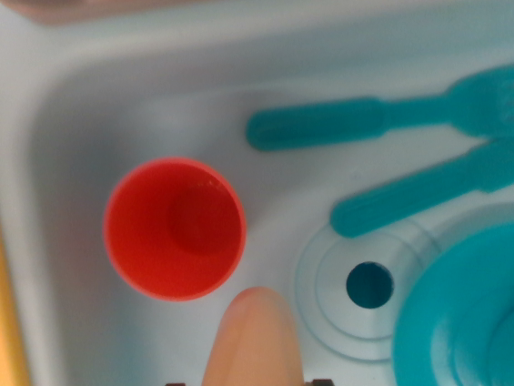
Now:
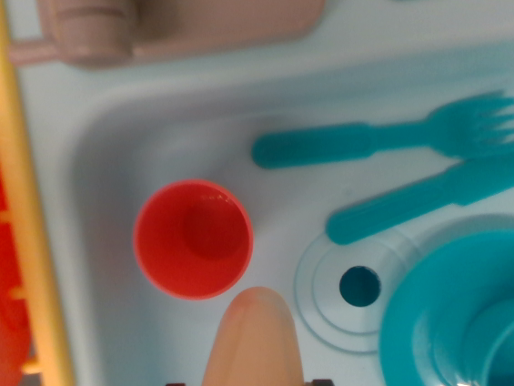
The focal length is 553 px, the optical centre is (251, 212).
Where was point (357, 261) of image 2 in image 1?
[367, 256]
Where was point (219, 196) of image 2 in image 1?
[209, 181]
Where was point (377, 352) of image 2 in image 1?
[390, 361]
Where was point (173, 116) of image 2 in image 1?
[153, 87]
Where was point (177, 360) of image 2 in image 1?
[162, 370]
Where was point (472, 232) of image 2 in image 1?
[498, 223]
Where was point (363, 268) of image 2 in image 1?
[373, 264]
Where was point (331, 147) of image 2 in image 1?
[337, 126]
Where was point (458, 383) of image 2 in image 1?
out of view
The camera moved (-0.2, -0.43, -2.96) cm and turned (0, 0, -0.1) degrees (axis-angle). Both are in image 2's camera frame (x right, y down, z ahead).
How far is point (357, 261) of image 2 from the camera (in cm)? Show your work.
In image 1: (367, 256)
Lens distortion: small
Without the rotation = (367, 256) rotated by (0, 0, 0.1) degrees = (367, 256)
Disparity in x = 367 - 357 = 10 px
Pixels from centre = 367 - 251 = 116 px
Depth = (focal length * move right - pixels from centre * move ahead) / disparity = (553 * (-0.2) - 116 * (-2.96)) / 10 = (-110.6 - (-343.36)) / 10 = 232.76 / 10 = 23.3 cm
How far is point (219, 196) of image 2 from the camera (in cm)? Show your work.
In image 1: (209, 181)
Lens distortion: small
Without the rotation = (209, 181) rotated by (0, 0, 0.1) degrees = (209, 181)
Disparity in y = 181 - 196 = -15 px
Pixels from centre = 181 - 212 = -31 px
Depth = (focal length * move down - pixels from centre * move ahead) / disparity = (553 * (-0.43) - (-31) * (-2.96)) / (-15) = (-237.79 - 91.76) / (-15) = -329.55 / (-15) = 22.0 cm
